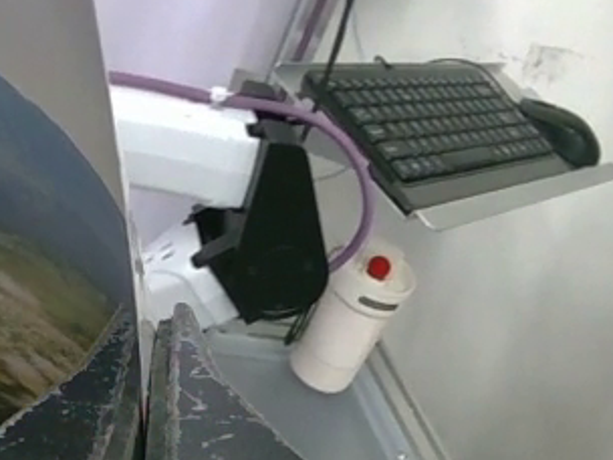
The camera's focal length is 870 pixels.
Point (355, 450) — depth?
around 36.6 inches
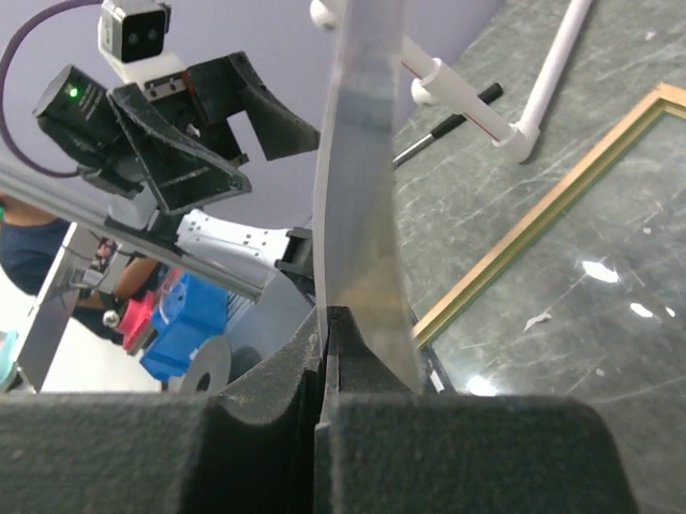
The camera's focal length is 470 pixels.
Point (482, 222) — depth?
around 23.7 inches
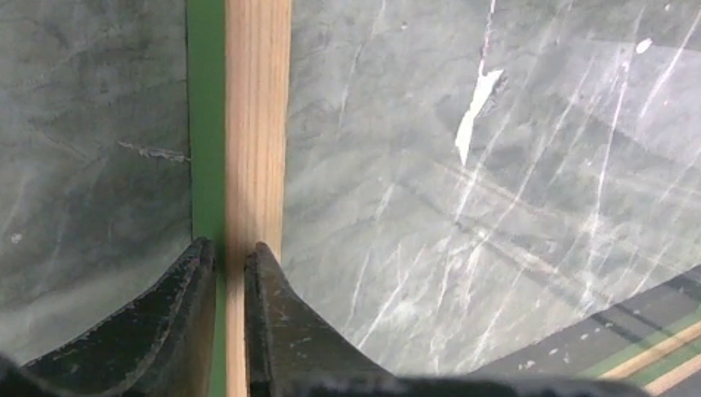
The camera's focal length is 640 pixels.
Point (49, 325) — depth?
around 5.8 inches
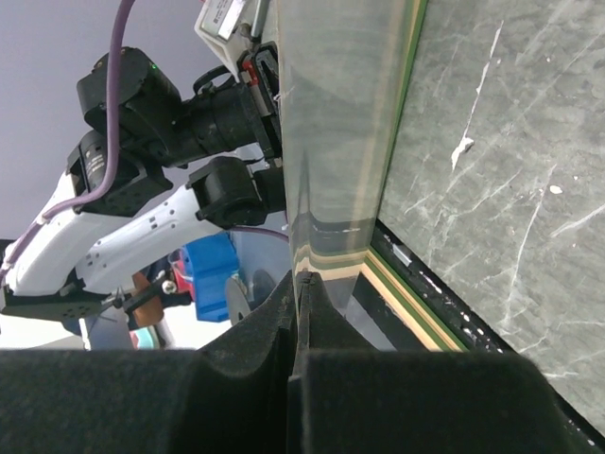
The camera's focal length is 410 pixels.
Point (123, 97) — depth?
around 12.4 inches
